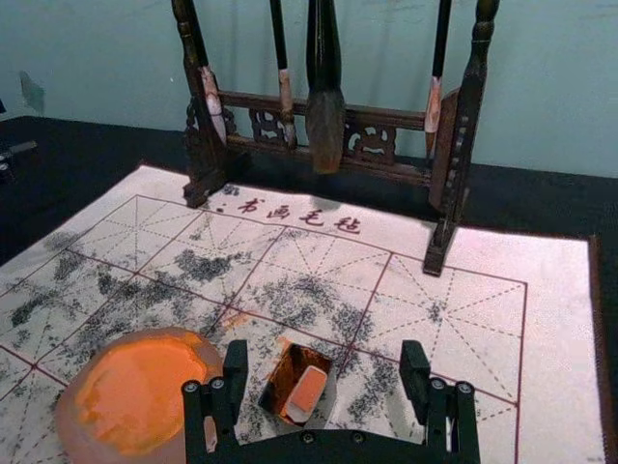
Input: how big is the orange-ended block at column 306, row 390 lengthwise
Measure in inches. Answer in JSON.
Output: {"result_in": 1.0}
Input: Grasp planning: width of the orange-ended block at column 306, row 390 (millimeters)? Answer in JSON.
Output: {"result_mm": 12}
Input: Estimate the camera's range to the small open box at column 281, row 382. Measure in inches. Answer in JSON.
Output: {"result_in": 7.9}
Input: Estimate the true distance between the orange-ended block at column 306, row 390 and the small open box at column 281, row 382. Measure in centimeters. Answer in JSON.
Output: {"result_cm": 4.2}
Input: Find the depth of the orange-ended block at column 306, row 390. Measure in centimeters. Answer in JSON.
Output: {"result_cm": 16.2}
